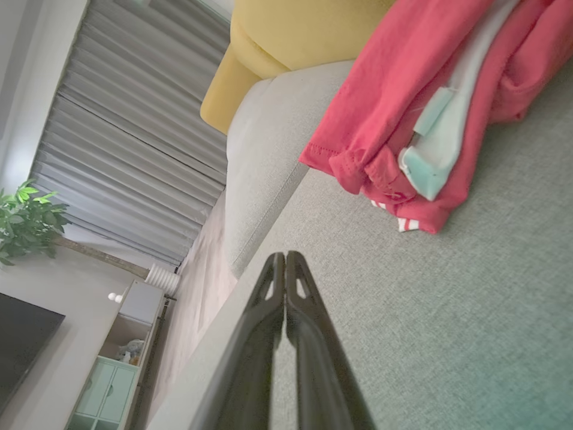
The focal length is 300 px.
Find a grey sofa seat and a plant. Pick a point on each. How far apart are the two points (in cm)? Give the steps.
Grey sofa seat: pixel (499, 315), depth ~ 12.5 cm
Plant: pixel (27, 220), depth ~ 275.2 cm
Gap in the image plane ~ 253.5 cm
Depth gap = 275.2 - 12.5 = 262.7 cm
Straight-line distance = sqrt(gap in the image plane**2 + depth gap**2) = sqrt(253.5**2 + 262.7**2) = 365.1 cm
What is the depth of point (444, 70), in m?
0.155
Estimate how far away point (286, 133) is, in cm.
66.3
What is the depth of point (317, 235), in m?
0.275
